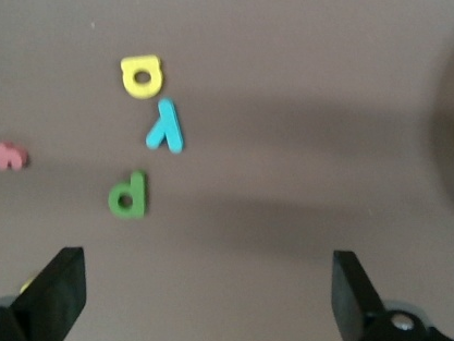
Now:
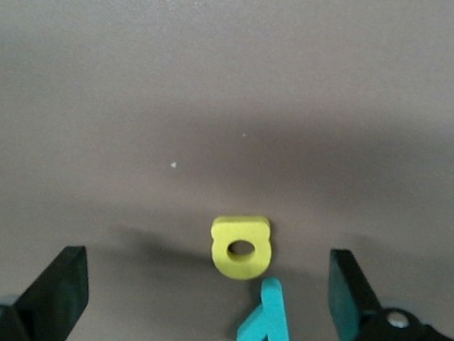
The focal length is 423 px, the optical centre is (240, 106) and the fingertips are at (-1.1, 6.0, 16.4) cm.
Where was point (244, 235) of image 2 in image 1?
[143, 67]
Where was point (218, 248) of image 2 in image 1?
[127, 77]
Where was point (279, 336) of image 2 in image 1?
[174, 134]
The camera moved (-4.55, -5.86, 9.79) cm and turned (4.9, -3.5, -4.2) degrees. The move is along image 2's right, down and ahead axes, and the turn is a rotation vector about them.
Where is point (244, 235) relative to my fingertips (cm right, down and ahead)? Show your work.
Same point in image 1: (143, 67)
Lens distortion: small
With the camera's turn undone = (143, 67) rotated by (-4.9, 3.5, 4.2) degrees = (172, 98)
Disparity in y = 98 - 235 = -137 px
Pixels from centre = 98 - 106 = -8 px
Depth = (focal length * move down - pixels from centre * move ahead) / disparity = (423 * (-5.86) - (-8) * 9.79) / (-137) = (-2478.78 - (-78.32)) / (-137) = -2400.46 / (-137) = 17.5 cm
Right of the camera = (x - centre x) * depth / focal length = (244 - 240) * 17.5 / 423 = 0.2 cm
Down from the camera = (y - centre y) * depth / focal length = (235 - 106) * 17.5 / 423 = 5.3 cm
From the fingertips = (right, down, depth) - fingertips = (0.2, 5.3, 17.5) - (-1.1, 6.0, 16.4) = (1.3, -0.7, 1.1) cm
Would the fingertips close on that exact spot? maybe
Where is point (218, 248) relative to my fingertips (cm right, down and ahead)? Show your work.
Same point in image 1: (127, 77)
Lens distortion: small
With the camera's turn undone = (127, 77) rotated by (-4.9, 3.5, 4.2) degrees = (156, 106)
Disparity in y = 106 - 248 = -142 px
Pixels from centre = 106 - 106 = 0 px
Depth = (focal length * move down - pixels from centre * move ahead) / disparity = (423 * (-5.86) - 0 * 9.79) / (-142) = (-2478.78 - 0) / (-142) = -2478.78 / (-142) = 17.5 cm
Right of the camera = (x - centre x) * depth / focal length = (218 - 240) * 17.5 / 423 = -0.9 cm
Down from the camera = (y - centre y) * depth / focal length = (248 - 106) * 17.5 / 423 = 5.9 cm
From the fingertips = (right, down, depth) - fingertips = (-0.9, 5.9, 17.5) - (-1.1, 6.0, 16.4) = (0.2, -0.1, 1.1) cm
Would the fingertips close on that exact spot? maybe
